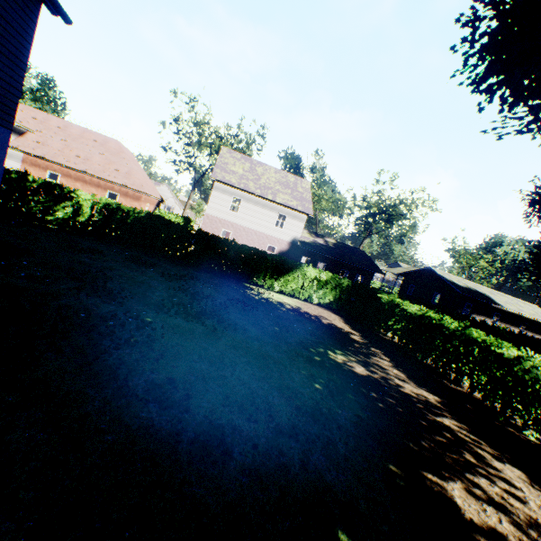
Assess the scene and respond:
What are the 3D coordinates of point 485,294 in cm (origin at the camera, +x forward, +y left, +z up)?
(3900, -2899, -325)

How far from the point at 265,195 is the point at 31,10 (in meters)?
23.4

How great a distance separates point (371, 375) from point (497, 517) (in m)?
4.51

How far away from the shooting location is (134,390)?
4638mm

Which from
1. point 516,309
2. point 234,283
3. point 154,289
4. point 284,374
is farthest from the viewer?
point 516,309

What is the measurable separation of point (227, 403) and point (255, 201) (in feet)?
86.1

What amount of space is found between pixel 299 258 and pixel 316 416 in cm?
2630

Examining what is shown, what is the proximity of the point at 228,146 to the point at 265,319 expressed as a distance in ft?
122

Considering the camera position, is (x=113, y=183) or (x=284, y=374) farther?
(x=113, y=183)

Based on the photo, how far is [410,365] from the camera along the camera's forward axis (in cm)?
1191

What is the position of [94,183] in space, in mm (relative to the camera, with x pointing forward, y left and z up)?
(26352, 16132, 8035)

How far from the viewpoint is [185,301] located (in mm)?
10190

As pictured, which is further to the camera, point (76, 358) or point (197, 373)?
point (197, 373)

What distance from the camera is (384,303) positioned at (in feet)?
53.3

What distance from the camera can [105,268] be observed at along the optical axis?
35.4ft

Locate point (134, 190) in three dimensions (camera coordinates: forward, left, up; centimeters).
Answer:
(2672, 1266, 747)

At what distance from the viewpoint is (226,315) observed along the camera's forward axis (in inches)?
398

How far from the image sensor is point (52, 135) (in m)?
27.2

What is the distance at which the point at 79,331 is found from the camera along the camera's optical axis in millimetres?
5663

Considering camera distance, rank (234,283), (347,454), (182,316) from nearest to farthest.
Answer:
1. (347,454)
2. (182,316)
3. (234,283)

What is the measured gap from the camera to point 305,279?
19.0 m

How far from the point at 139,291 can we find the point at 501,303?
45.1 meters

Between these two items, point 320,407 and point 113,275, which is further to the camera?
point 113,275
